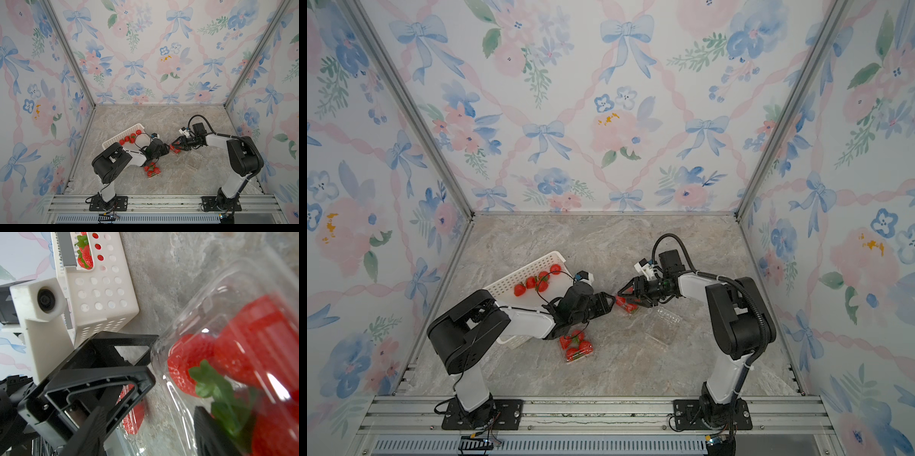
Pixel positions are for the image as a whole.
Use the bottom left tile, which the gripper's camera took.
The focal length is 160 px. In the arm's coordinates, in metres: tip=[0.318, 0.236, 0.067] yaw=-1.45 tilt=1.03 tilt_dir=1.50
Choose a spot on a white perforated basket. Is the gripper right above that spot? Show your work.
White perforated basket: at (96, 288)
Where the gripper would land: (188, 397)
Gap right in the image ~ -0.138 m
Gap up in the image ~ 0.056 m
Image right, in the arm's axes = (cos(yaw), sin(yaw)) = (cos(-1.45), sin(-1.45)) = (0.121, -0.993)
Image up, in the arm's axes = (-sin(yaw), cos(yaw)) = (0.993, 0.121)
Move = gap right * image right + gap up * image up = -0.138 * (0.121, -0.993) + 0.056 * (0.993, 0.121) = (0.039, 0.144) m
Target = tip + move = (0.318, 0.236) + (0.039, 0.144) = (0.357, 0.380) m
Length of the move = sqrt(0.039**2 + 0.144**2) = 0.149 m
Lined up (within 0.02 m)? 0.149 >= 0.02, so no
